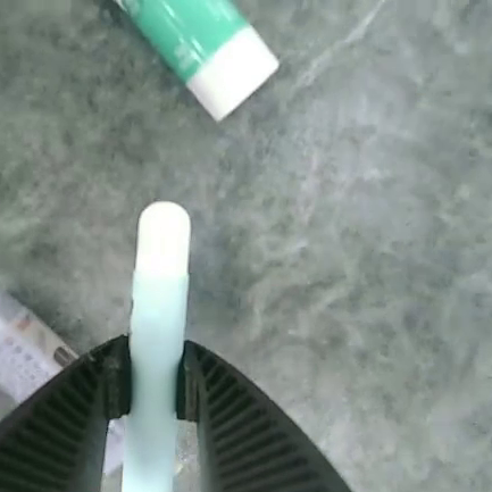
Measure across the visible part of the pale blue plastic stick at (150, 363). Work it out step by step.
Real span ~ 1.1 cm
Edge pixels: (131, 362), (178, 366)
Span in the image = sqrt((178 - 131)**2 + (366 - 362)**2) = 47 px
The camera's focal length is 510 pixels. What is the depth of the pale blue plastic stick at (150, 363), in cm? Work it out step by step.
Distance from the camera = focal length * real span / span in the image = 510 * 1.1 / 47 = 11.9 cm
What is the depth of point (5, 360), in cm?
13.9
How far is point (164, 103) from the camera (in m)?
0.137
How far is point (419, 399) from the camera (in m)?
0.161
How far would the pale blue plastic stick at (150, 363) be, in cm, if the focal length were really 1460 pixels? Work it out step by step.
Distance from the camera = focal length * real span / span in the image = 1460 * 1.1 / 47 = 34.2 cm
